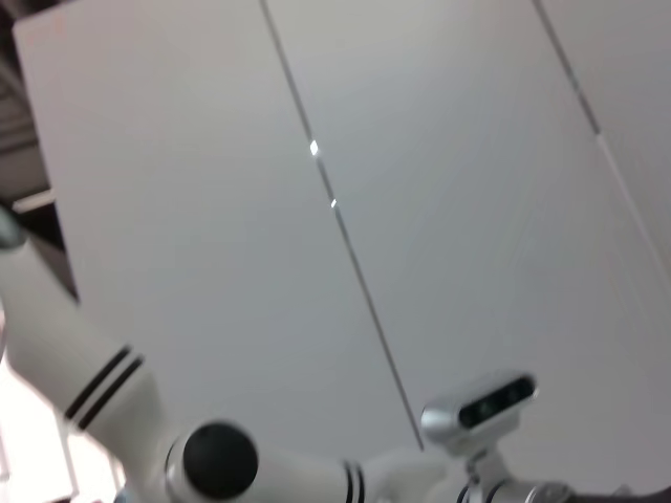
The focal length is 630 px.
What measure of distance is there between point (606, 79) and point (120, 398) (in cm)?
83.1

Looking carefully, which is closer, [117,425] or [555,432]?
[117,425]

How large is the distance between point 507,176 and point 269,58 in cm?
40.7

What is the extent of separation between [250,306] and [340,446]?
229 millimetres

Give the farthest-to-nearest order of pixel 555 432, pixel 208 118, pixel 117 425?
pixel 208 118 > pixel 555 432 > pixel 117 425

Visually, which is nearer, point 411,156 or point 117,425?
point 117,425

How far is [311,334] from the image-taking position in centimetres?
88.9

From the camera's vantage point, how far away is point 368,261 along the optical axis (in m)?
0.91

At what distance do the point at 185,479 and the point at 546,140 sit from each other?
0.73m

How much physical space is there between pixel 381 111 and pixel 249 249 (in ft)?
0.96

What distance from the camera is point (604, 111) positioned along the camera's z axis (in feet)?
3.12

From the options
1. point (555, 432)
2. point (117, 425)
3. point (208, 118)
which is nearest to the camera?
point (117, 425)

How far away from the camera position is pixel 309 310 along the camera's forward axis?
0.90 metres

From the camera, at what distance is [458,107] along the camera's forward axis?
0.97 meters

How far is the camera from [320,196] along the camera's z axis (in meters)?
0.94

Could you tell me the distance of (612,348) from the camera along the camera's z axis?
0.88m

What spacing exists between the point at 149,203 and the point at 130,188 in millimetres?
38

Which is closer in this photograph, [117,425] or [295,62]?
[117,425]

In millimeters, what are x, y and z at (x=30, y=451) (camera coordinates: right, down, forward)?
(-1427, 908, 2935)

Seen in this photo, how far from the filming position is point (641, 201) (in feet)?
3.03

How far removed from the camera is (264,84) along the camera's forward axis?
0.98 metres

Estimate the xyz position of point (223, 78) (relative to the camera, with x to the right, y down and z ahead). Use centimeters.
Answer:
(-18.3, -27.0, 98.3)

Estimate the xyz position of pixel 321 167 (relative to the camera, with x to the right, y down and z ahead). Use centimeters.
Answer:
(-3.2, -12.9, 94.7)
